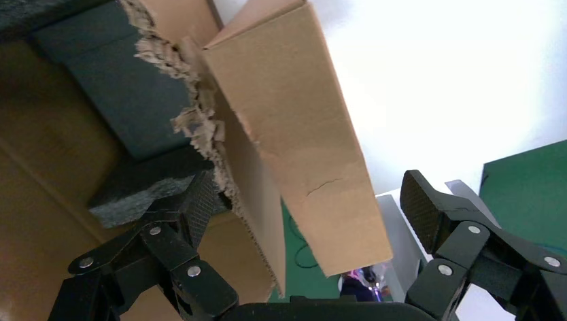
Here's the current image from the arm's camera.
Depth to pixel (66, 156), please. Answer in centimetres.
That's 38.0 centimetres.
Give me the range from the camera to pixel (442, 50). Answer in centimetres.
Its depth is about 35.1 centimetres.
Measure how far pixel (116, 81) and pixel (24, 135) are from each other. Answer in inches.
Around 4.9 inches.
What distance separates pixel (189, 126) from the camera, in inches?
Roughly 7.6 inches.
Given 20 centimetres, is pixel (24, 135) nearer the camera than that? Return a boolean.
False
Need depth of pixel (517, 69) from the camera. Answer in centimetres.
Looks like 37.3 centimetres.
